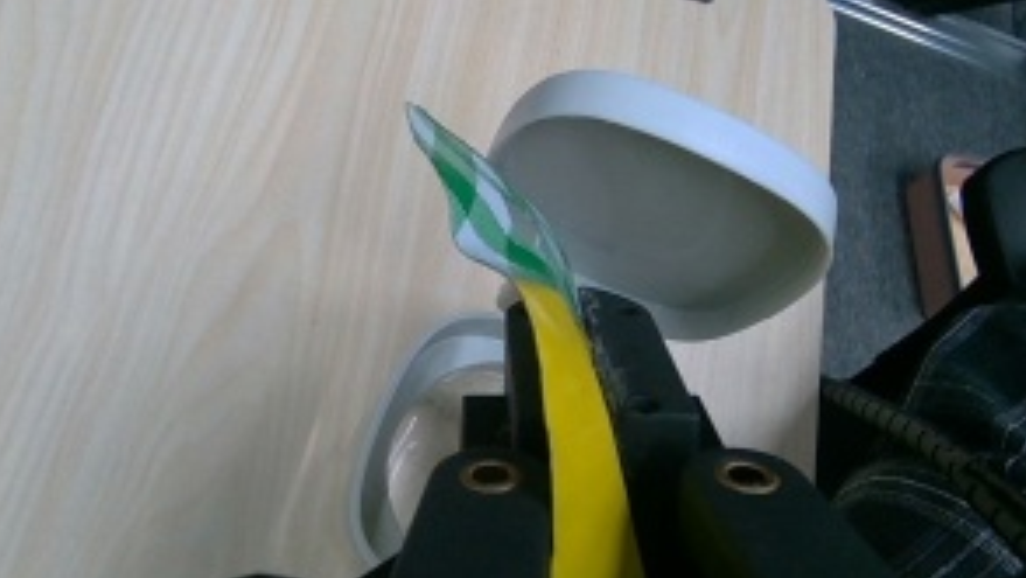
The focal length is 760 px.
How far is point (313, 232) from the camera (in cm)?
30.3
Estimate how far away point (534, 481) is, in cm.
7.3
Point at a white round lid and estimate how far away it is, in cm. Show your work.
Pixel: (688, 208)
Endpoints: (515, 109), (804, 289)
Size in pixels = sqrt((804 - 515)^2 + (289 - 109)^2) = 340 px
Physical size ≈ 7.3 cm
Depth = focal length * physical size / size in pixels = 760 * 7.3 / 340 = 16.3 cm
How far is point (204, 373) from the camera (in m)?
0.278
